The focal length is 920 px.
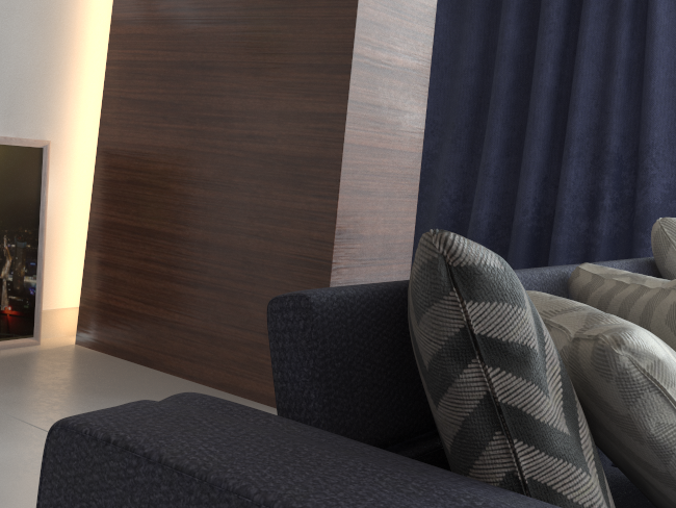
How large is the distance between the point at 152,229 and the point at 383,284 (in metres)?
2.11

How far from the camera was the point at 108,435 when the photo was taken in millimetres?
766

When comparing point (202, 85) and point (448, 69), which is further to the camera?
point (448, 69)

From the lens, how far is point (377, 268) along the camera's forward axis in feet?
9.30

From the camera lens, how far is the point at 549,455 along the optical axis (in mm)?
757

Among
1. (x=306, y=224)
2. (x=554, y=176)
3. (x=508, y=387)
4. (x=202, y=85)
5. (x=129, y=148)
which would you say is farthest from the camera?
(x=554, y=176)

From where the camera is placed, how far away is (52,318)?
130 inches

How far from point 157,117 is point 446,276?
7.97ft

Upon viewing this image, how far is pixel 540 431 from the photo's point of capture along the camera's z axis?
75 centimetres

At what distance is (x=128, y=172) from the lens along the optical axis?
309 centimetres

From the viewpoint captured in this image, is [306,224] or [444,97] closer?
[306,224]

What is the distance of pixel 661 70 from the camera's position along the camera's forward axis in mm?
3675

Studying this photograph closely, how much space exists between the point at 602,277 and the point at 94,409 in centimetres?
160

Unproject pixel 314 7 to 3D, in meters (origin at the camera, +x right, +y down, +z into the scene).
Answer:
(-0.07, -0.72, 2.64)

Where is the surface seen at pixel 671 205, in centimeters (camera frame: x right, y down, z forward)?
(131, -20, 371)

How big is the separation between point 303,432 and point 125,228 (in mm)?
2395

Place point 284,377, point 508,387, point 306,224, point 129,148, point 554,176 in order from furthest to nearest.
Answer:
point 554,176, point 129,148, point 306,224, point 284,377, point 508,387

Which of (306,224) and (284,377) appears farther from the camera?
(306,224)

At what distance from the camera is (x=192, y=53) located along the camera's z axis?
2.91 metres

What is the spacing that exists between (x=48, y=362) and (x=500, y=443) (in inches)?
96.5

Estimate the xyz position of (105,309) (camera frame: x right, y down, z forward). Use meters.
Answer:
(-0.79, 0.19, 3.16)

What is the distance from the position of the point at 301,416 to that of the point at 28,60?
8.14 feet

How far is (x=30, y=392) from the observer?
2.61 meters
